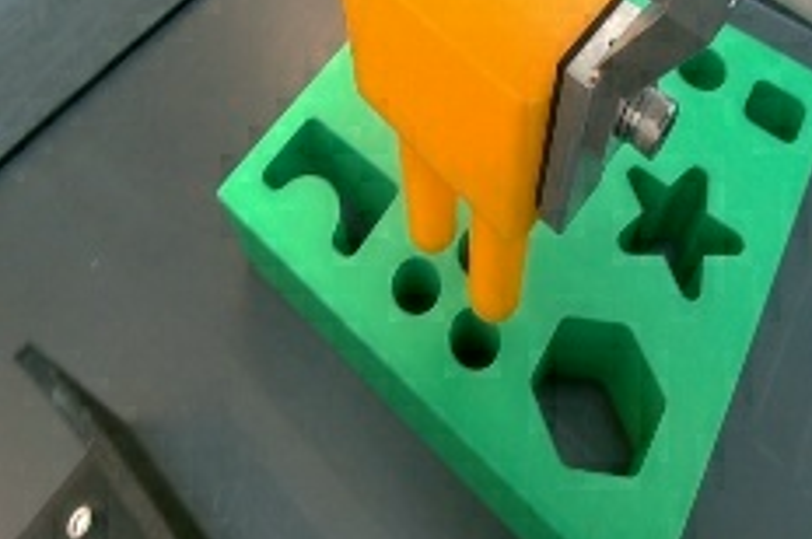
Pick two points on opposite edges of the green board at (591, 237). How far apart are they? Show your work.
Real size ≈ 24.2 cm
Opposite edges: (406, 423), (774, 54)
Size in pixels = √((774 - 406)² + (423 - 54)²) = 521 px
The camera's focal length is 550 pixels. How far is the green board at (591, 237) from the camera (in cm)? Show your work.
Distance = focal length × real size / size in pixels = 550 × 24.2 / 521 = 25.5 cm
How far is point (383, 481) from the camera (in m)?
0.254
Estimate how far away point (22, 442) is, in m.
0.267
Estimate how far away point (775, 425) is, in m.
0.258
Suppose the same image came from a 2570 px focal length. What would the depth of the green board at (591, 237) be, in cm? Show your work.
Distance = focal length × real size / size in pixels = 2570 × 24.2 / 521 = 119.4 cm
